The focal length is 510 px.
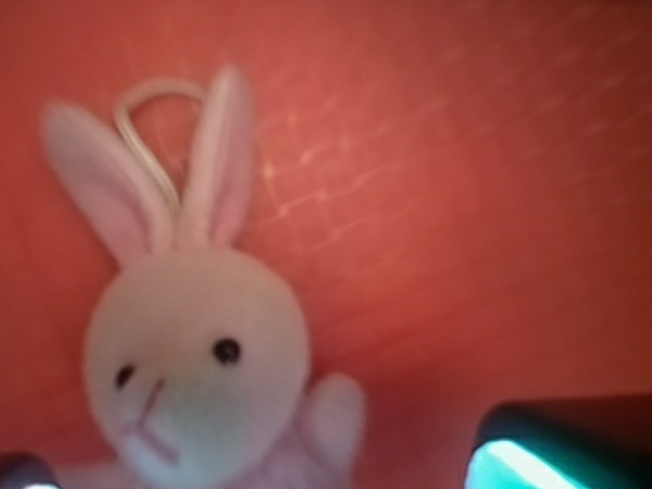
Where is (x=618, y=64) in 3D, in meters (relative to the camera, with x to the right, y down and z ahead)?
(0.070, -0.043, 0.127)

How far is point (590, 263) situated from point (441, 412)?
0.050 m

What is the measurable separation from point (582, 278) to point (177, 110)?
3.96 inches

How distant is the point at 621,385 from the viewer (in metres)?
0.127

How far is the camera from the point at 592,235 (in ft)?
0.412

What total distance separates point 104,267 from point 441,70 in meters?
0.085

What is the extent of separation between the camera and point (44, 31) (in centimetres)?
10.2

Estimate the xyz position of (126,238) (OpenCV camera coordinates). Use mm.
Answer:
(-40, -1, 101)

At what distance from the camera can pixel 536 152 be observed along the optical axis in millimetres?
123

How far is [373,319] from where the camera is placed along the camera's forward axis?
0.115 m

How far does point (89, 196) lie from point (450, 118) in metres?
0.080

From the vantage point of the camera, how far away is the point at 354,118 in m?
0.114

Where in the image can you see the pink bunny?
[205, 415]

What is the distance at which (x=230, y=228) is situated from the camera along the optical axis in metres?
0.105

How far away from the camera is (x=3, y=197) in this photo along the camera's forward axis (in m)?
0.101
